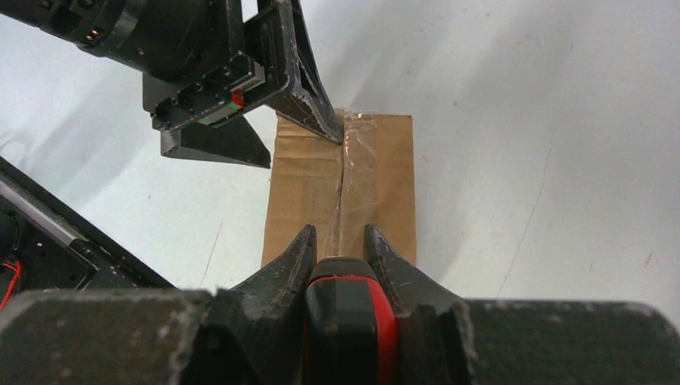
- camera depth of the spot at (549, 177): 0.360 meters.
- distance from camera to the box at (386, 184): 0.245 meters.
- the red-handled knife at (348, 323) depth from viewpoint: 0.071 meters.
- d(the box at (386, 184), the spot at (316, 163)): 0.051 meters.
